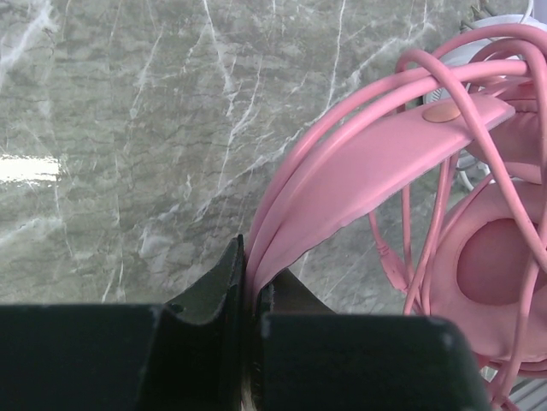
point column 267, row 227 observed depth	0.10 m
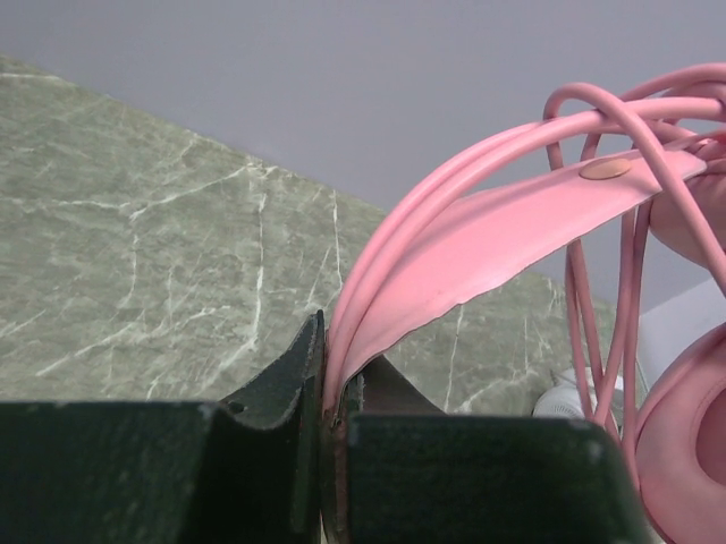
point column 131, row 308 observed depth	0.41 m
